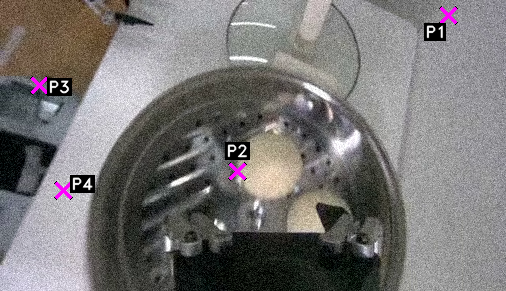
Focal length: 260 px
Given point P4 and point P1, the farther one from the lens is point P1.
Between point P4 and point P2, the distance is thirty centimetres.
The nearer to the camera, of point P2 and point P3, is point P2.
